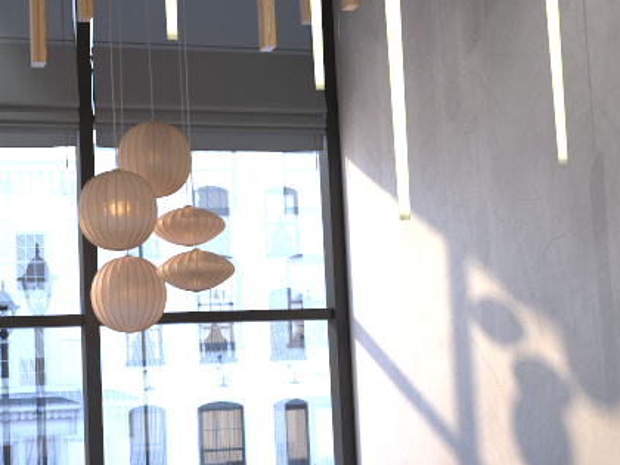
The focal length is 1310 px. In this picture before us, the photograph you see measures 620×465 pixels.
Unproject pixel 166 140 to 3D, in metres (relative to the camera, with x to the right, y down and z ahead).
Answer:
(-0.88, -0.56, 8.02)

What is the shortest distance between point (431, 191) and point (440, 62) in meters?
0.79

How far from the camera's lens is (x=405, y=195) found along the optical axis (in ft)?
14.7

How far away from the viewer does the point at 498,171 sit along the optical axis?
7.27 metres

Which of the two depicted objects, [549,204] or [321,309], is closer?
[549,204]

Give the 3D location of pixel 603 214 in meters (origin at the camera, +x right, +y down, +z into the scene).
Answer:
(1.40, -0.08, 6.25)

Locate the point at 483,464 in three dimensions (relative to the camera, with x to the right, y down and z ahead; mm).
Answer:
(991, 1325, 7452)

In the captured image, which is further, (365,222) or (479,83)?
(365,222)

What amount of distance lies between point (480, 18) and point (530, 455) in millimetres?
2471

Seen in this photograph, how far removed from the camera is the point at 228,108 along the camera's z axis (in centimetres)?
938

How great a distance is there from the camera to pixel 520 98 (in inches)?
277

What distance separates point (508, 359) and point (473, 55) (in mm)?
1769

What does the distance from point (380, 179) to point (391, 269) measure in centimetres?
64

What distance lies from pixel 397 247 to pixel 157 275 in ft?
5.38

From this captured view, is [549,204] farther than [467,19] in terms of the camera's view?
No

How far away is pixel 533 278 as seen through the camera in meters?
6.89

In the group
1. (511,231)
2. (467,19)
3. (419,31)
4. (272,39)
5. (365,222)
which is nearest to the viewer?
(272,39)

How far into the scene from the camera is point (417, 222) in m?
8.34

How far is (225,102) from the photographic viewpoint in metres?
9.39

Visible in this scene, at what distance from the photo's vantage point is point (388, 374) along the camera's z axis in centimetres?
879

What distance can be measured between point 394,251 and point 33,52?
3.24 meters

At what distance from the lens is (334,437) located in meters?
9.52

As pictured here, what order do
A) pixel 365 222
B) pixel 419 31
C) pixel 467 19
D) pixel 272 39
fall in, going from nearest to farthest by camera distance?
pixel 272 39 < pixel 467 19 < pixel 419 31 < pixel 365 222
